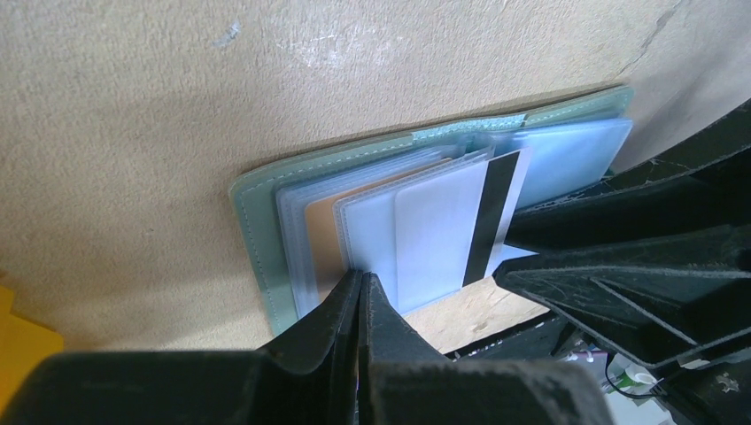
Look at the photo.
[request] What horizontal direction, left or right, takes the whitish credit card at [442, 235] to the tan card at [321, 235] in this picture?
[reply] Left
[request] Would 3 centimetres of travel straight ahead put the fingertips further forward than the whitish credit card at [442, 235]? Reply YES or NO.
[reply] YES
